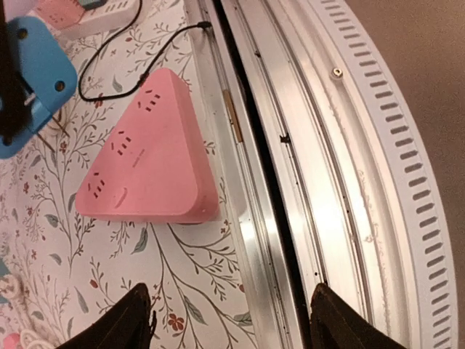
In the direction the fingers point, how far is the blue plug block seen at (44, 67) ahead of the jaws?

1.7 in.

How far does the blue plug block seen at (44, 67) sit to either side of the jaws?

3.7 in left.

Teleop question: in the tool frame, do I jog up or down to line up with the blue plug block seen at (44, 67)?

Up.

